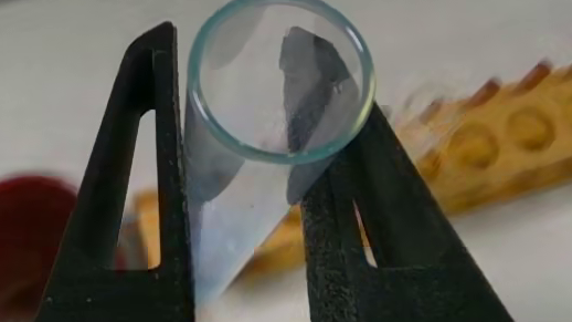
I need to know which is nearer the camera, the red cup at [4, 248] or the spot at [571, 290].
the red cup at [4, 248]

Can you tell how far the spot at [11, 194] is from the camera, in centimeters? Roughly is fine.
around 33 cm

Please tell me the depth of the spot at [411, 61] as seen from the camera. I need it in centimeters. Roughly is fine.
around 47 cm

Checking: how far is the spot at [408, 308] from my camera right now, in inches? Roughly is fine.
around 3 in

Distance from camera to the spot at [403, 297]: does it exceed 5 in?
no

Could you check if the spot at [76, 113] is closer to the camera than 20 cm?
no

